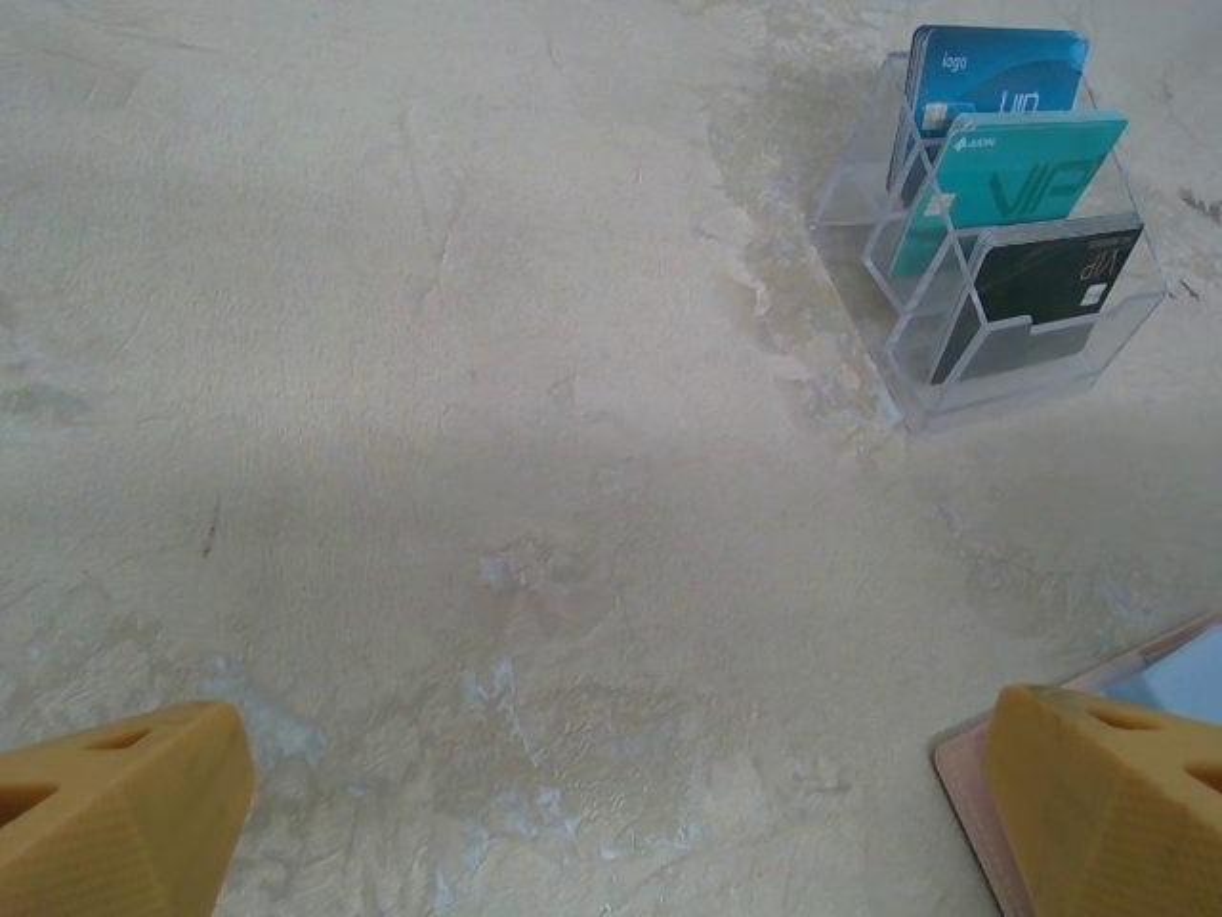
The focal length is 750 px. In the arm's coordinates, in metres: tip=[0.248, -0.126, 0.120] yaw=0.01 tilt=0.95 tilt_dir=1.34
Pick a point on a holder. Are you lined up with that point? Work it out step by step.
Holder: at (1016, 362)
Going straight down, the gripper lands at: (472, 771)
Gap right in the picture: about 0.182 m
Gap up in the picture: about 0.139 m
Picture right, in the arm's axes = (cos(yaw), sin(yaw)) = (cos(0.01), sin(0.01)) = (1.000, 0.010)
Picture up, in the arm's axes = (-sin(yaw), cos(yaw)) = (-0.010, 1.000)
Move = gap right * picture right + gap up * picture up = 0.182 * (1.000, 0.010) + 0.139 * (-0.010, 1.000) = (0.181, 0.141) m
Target = tip + move = (0.248, -0.126) + (0.181, 0.141) = (0.429, 0.015) m
Distance to move = sqrt(0.181^2 + 0.141^2) = 0.229 m
Lined up (within 0.02 m)? 0.229 >= 0.02, so no
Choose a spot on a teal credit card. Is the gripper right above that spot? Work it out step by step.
Teal credit card: at (1007, 170)
Going straight down, the gripper lands at: (472, 771)
Gap right in the picture: about 0.165 m
Gap up in the picture: about 0.197 m
Picture right, in the arm's axes = (cos(yaw), sin(yaw)) = (cos(0.01), sin(0.01)) = (1.000, 0.010)
Picture up, in the arm's axes = (-sin(yaw), cos(yaw)) = (-0.010, 1.000)
Move = gap right * picture right + gap up * picture up = 0.165 * (1.000, 0.010) + 0.197 * (-0.010, 1.000) = (0.163, 0.199) m
Target = tip + move = (0.248, -0.126) + (0.163, 0.199) = (0.411, 0.073) m
Distance to move = sqrt(0.163^2 + 0.199^2) = 0.257 m
Lined up (within 0.02 m)? 0.257 >= 0.02, so no
